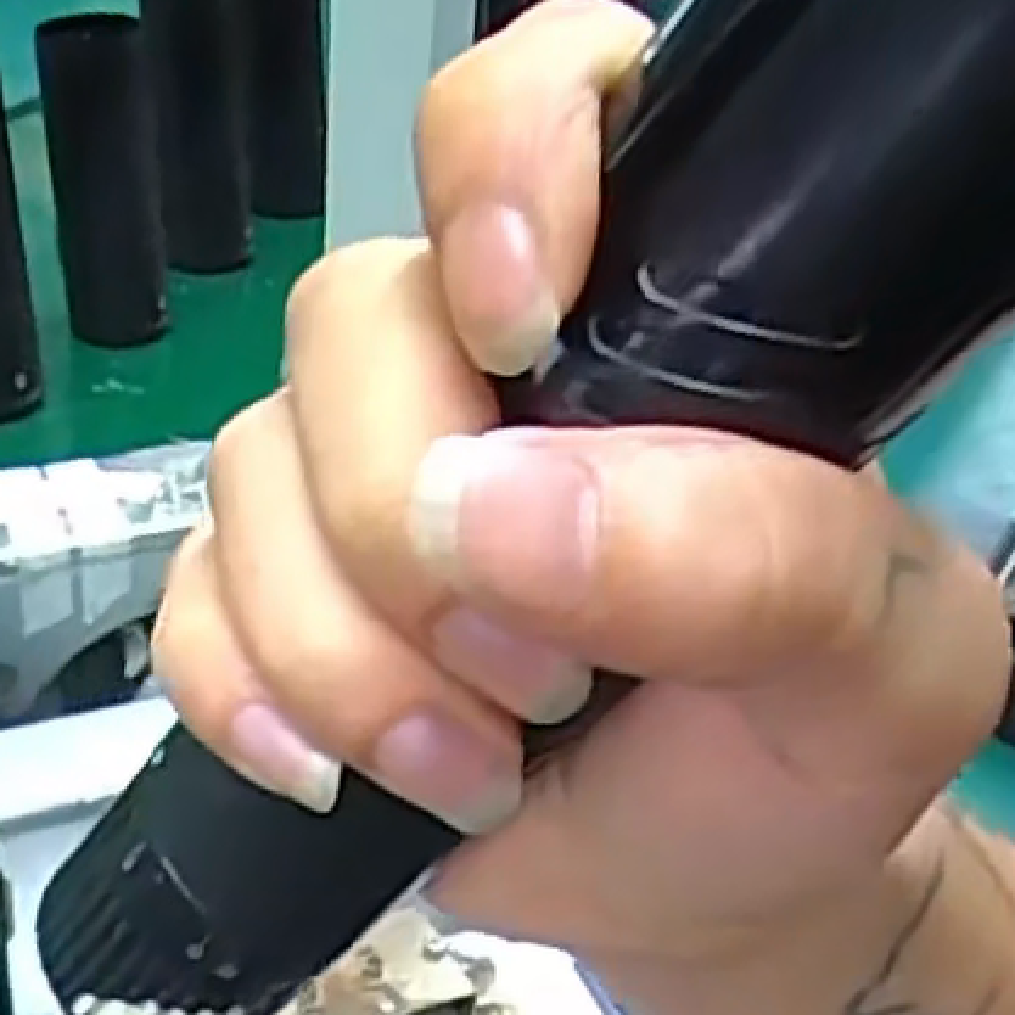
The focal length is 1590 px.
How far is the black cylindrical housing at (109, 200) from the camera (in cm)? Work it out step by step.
Endpoints: (86, 12), (127, 348)
Real span ≈ 17.5 cm
Apparent span = √((127 − 86)² + (348 − 12)²) = 338 px
Depth = focal length × real span / apparent span = 1590 × 17.5 / 338 = 82.3 cm
